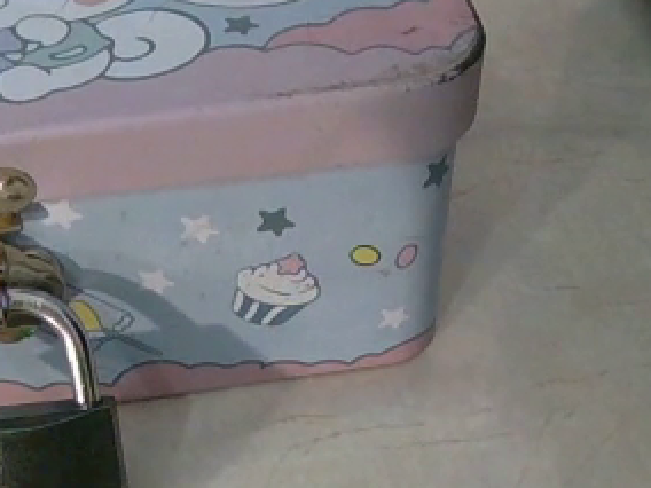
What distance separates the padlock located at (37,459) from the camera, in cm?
15.4 cm

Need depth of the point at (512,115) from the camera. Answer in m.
0.257 m

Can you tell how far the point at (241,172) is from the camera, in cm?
15.1 cm

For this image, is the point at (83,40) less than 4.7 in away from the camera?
nope

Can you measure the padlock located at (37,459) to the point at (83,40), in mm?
73 mm

